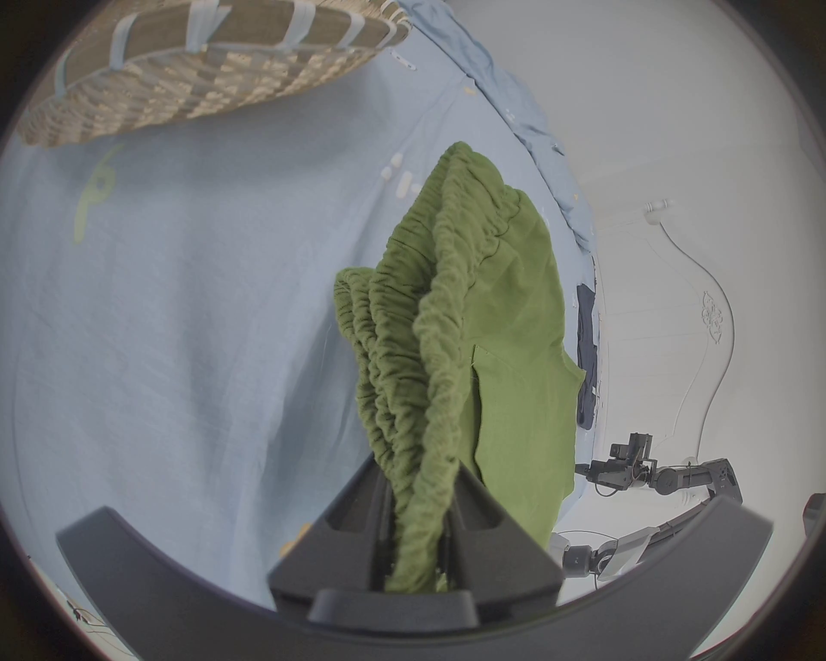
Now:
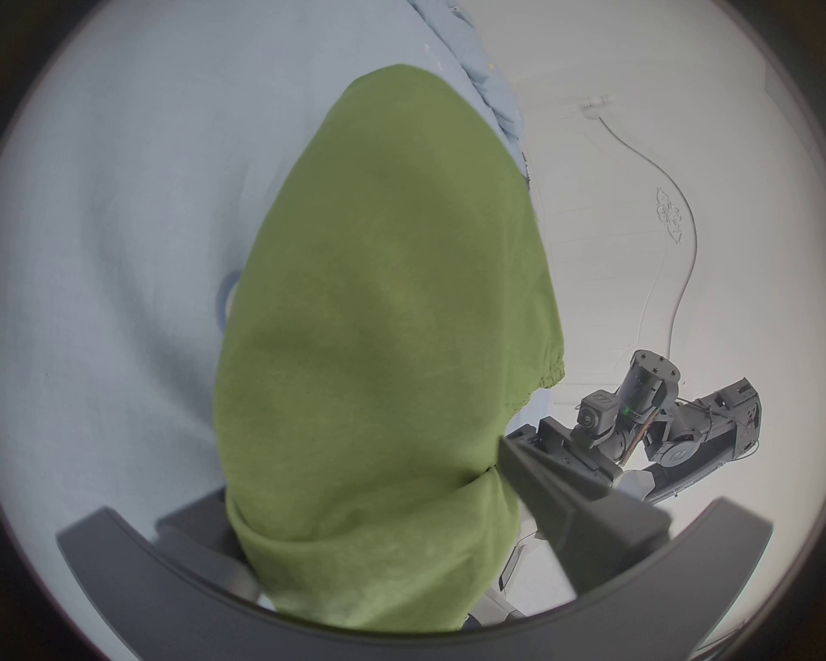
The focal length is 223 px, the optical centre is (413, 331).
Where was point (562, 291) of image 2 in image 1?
[614, 383]
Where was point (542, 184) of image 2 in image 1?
[606, 286]
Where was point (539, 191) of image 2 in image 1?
[603, 293]
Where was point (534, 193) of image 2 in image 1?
[598, 294]
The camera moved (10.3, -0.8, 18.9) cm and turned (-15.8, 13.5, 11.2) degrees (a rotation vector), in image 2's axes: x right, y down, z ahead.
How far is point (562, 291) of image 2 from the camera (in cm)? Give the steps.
In image 1: (614, 383)
Lens distortion: too large to triangulate
Depth by eye ≈ 73.1 cm
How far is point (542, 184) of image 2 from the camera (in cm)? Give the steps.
In image 1: (606, 286)
Lens distortion: too large to triangulate
Depth by eye ≈ 76.9 cm
